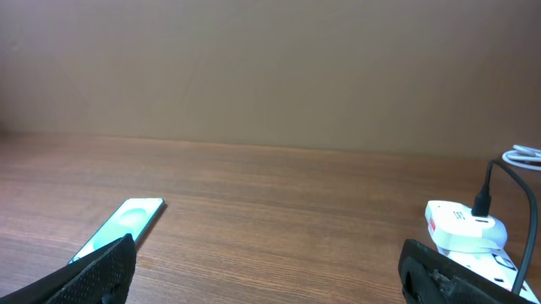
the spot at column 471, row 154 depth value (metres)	0.56
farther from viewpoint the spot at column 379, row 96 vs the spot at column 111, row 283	spot at column 379, row 96
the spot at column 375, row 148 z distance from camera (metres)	0.60
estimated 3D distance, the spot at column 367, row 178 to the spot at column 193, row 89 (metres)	0.43
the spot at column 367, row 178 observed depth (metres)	0.50
